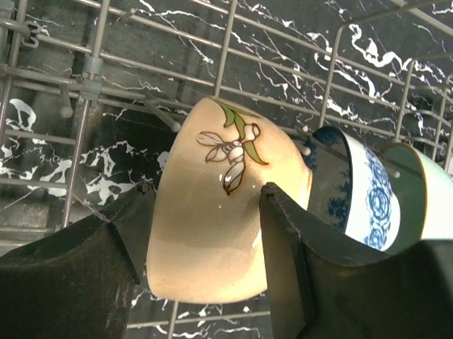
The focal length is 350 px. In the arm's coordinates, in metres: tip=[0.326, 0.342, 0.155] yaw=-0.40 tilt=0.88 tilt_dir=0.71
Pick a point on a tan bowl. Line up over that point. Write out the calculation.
Tan bowl: at (228, 219)
Where the gripper would land: (198, 187)
Gap right in the image ≈ 0.012 m
Gap up in the image ≈ -0.015 m
Image right, in the arm's axes = (cos(yaw), sin(yaw)) = (cos(-0.40), sin(-0.40)) = (0.921, -0.389)
Image up, in the arm's axes = (-sin(yaw), cos(yaw)) = (0.389, 0.921)
Move = gap right * image right + gap up * image up = 0.012 * (0.921, -0.389) + (-0.015) * (0.389, 0.921) = (0.005, -0.018) m
New position = tip + move = (0.326, 0.342) + (0.005, -0.018) = (0.331, 0.324) m
Distance to move = sqrt(0.005^2 + (-0.018)^2) = 0.019 m
Lined up to begin with (within 0.02 m)? 0.019 < 0.02, so yes
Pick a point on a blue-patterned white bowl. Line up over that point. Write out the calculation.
Blue-patterned white bowl: at (360, 194)
Where the gripper would land: (198, 187)
Gap right in the image ≈ 0.103 m
Gap up in the image ≈ -0.015 m
Image right, in the arm's axes = (cos(yaw), sin(yaw)) = (cos(-0.40), sin(-0.40)) = (0.921, -0.389)
Image up, in the arm's axes = (-sin(yaw), cos(yaw)) = (0.389, 0.921)
Move = gap right * image right + gap up * image up = 0.103 * (0.921, -0.389) + (-0.015) * (0.389, 0.921) = (0.089, -0.054) m
New position = tip + move = (0.326, 0.342) + (0.089, -0.054) = (0.415, 0.288) m
Distance to move = sqrt(0.089^2 + (-0.054)^2) = 0.104 m
Lined up to begin with (within 0.02 m)? 0.104 >= 0.02, so no
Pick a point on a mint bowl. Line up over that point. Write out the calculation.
Mint bowl: at (438, 198)
Where the gripper would land: (198, 187)
Gap right in the image ≈ 0.193 m
Gap up in the image ≈ -0.030 m
Image right, in the arm's axes = (cos(yaw), sin(yaw)) = (cos(-0.40), sin(-0.40)) = (0.921, -0.389)
Image up, in the arm's axes = (-sin(yaw), cos(yaw)) = (0.389, 0.921)
Move = gap right * image right + gap up * image up = 0.193 * (0.921, -0.389) + (-0.030) * (0.389, 0.921) = (0.166, -0.103) m
New position = tip + move = (0.326, 0.342) + (0.166, -0.103) = (0.492, 0.239) m
Distance to move = sqrt(0.166^2 + (-0.103)^2) = 0.195 m
Lined up to begin with (within 0.02 m)? 0.195 >= 0.02, so no
